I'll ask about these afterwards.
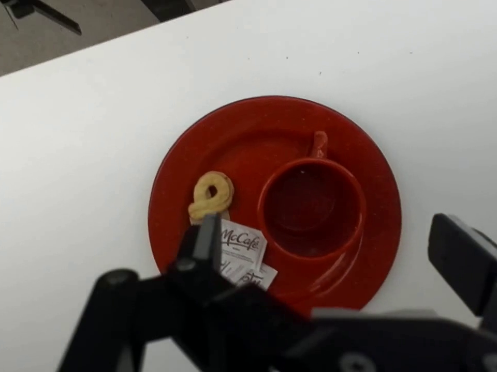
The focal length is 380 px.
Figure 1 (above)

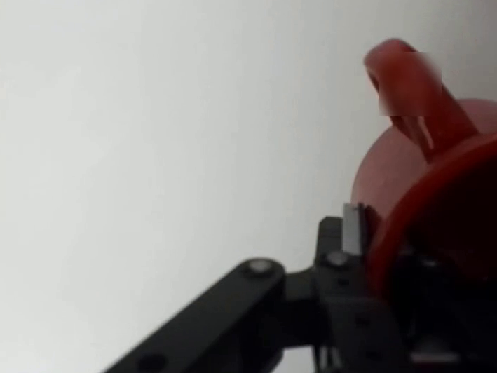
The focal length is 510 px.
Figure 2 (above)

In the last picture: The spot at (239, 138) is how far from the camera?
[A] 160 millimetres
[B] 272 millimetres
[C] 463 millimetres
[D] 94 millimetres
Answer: [B] 272 millimetres
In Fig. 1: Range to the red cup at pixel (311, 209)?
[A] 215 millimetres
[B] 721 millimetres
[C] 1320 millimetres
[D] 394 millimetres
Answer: [D] 394 millimetres
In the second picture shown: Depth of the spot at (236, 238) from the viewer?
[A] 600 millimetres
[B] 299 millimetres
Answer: [B] 299 millimetres
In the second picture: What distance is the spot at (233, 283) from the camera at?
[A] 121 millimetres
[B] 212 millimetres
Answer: [A] 121 millimetres
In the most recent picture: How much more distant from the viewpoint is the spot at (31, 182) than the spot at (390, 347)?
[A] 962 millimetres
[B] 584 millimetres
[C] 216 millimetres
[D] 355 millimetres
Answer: [C] 216 millimetres
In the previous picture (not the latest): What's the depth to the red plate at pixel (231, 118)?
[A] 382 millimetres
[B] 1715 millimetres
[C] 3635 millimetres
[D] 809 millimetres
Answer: [A] 382 millimetres
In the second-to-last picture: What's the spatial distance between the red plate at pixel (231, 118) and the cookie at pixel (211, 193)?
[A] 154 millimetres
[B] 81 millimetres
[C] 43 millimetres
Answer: [B] 81 millimetres
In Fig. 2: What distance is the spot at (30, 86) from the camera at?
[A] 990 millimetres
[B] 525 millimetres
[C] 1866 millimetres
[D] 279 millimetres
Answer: [D] 279 millimetres
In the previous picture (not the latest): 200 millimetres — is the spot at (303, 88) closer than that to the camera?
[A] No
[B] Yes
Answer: [A] No
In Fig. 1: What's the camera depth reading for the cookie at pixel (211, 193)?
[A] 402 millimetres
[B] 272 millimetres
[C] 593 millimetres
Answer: [A] 402 millimetres
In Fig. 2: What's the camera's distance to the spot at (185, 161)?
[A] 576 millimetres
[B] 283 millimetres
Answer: [B] 283 millimetres
